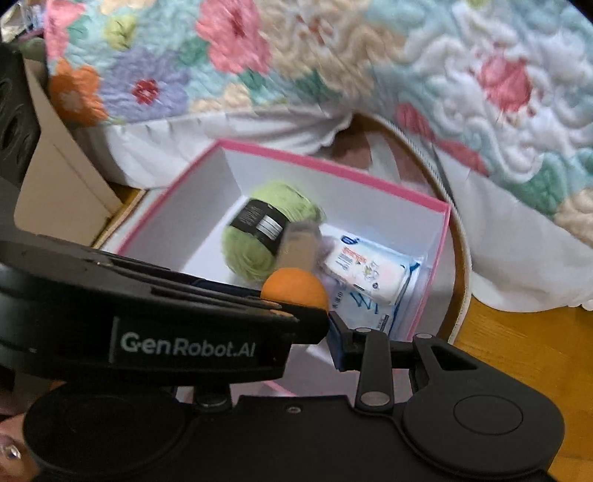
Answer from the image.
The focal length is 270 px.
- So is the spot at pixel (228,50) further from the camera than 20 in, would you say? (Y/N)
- N
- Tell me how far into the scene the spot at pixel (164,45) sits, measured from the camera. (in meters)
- 0.272 m
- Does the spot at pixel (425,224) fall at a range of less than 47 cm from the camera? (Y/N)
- Y
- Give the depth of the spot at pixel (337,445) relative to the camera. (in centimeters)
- 4.4 cm
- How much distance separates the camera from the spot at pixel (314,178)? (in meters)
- 0.292 m
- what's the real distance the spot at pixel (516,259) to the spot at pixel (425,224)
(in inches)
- 4.0 in
